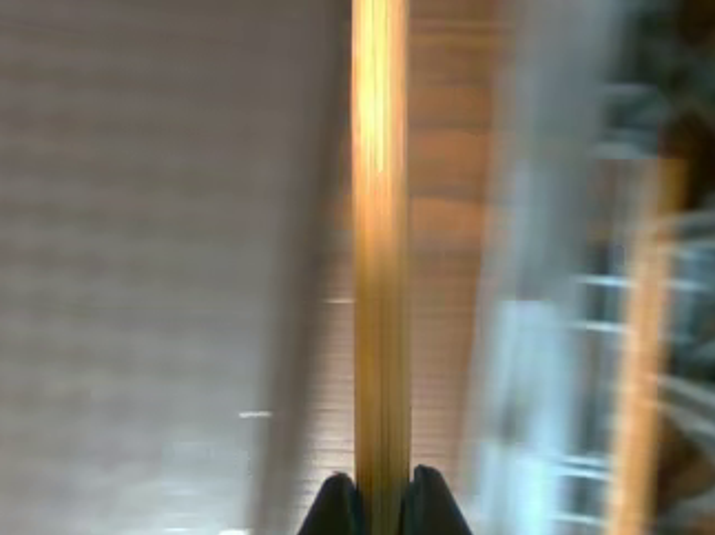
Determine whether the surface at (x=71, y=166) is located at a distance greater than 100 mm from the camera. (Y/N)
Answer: Y
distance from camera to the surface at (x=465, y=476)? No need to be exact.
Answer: approx. 263 mm
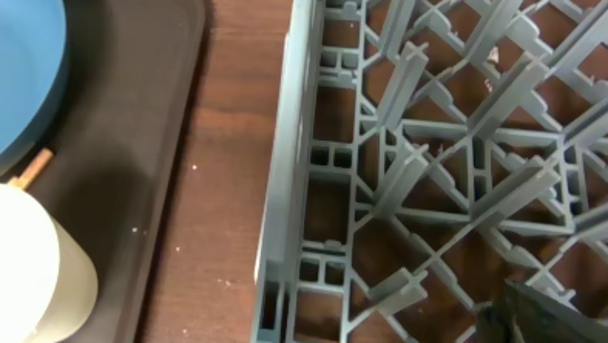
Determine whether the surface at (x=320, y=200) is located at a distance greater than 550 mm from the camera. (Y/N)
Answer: N
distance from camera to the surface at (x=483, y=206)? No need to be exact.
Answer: approx. 280 mm
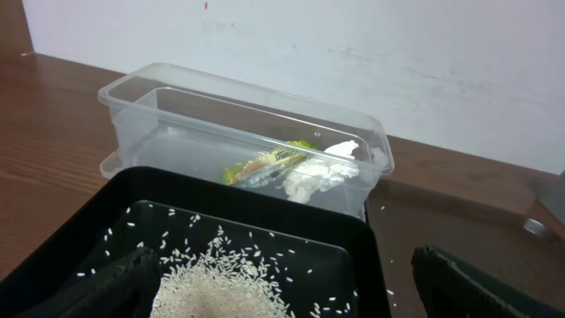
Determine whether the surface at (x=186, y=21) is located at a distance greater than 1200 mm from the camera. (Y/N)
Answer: N
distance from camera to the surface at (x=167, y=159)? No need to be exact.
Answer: approx. 323 mm
